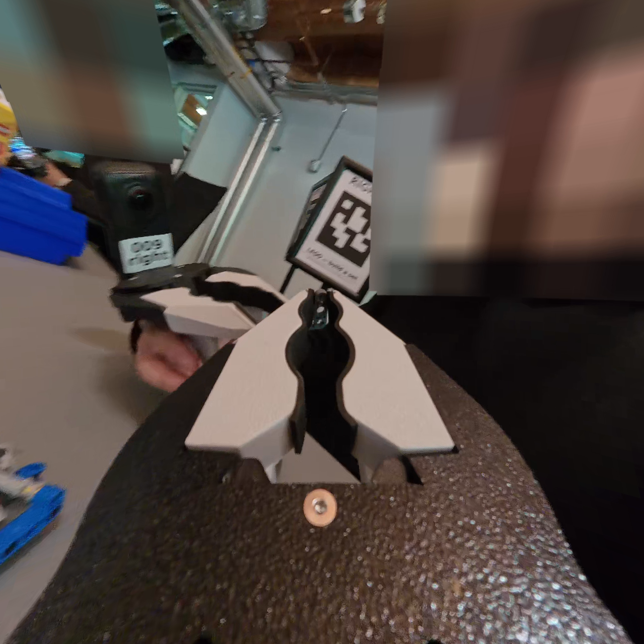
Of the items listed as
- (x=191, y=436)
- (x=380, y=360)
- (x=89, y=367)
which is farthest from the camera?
(x=89, y=367)

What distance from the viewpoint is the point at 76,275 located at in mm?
411

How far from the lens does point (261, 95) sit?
3150 mm

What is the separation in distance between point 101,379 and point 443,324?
359 mm

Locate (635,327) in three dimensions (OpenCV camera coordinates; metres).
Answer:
(0.269, 0.005, 0.232)

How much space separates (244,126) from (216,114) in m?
0.39

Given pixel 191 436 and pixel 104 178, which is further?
pixel 104 178

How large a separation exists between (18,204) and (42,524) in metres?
0.52

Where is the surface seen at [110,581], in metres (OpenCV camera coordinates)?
(-0.032, 0.040, 0.041)

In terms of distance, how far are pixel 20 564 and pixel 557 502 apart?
0.34 m

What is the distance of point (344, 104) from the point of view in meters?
3.23

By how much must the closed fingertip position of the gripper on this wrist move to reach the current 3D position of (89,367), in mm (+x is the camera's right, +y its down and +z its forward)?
(-213, 56, 94)

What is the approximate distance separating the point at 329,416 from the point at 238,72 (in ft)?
12.98

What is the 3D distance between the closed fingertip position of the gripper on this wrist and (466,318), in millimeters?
234

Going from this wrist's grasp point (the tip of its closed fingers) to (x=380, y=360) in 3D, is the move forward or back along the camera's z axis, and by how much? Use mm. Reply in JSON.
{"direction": "back", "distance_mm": 63}

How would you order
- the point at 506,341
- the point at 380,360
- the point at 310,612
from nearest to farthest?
the point at 310,612
the point at 380,360
the point at 506,341

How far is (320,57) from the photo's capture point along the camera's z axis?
3.17m

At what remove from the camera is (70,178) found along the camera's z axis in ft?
2.49

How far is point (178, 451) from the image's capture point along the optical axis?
63 millimetres

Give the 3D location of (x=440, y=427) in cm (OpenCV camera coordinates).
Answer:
(3.0, 2.7, 6.9)

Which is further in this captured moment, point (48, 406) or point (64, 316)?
point (64, 316)

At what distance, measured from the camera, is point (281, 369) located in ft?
0.28

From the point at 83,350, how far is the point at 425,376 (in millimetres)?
321

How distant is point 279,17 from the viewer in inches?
110.91

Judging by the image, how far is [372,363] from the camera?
3.51 inches

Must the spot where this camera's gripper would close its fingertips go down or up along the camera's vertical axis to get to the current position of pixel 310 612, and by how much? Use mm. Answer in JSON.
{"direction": "down", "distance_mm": 56}

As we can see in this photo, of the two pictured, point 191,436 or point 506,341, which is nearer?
point 191,436
